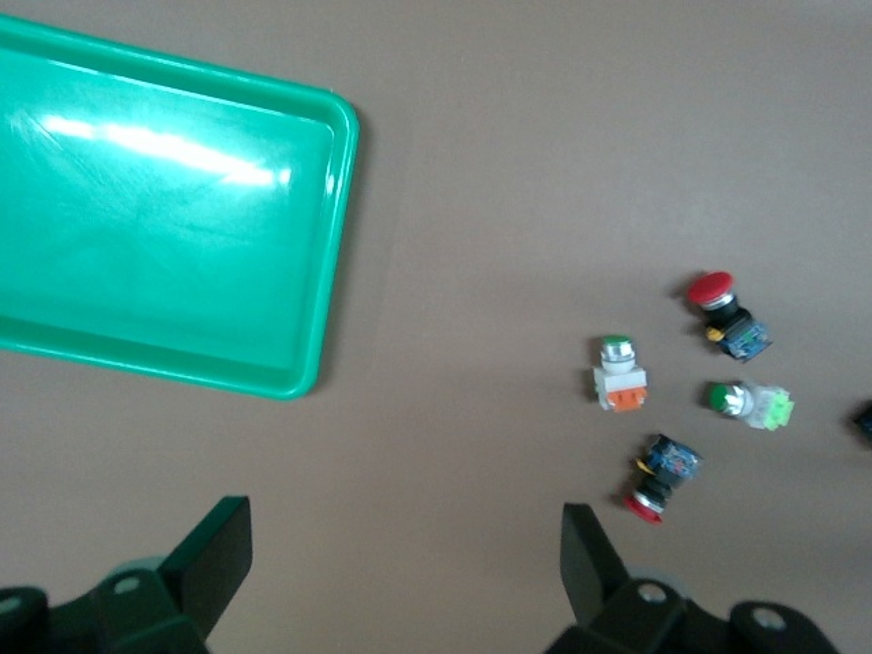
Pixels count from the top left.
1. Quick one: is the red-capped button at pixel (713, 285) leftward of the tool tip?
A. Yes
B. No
B
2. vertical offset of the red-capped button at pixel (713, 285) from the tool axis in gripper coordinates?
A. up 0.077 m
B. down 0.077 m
A
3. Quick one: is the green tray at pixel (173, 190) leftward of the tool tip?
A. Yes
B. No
A
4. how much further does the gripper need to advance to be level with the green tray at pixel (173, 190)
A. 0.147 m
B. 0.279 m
B
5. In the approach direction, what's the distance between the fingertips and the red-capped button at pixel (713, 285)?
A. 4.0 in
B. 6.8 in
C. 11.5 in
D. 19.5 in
C
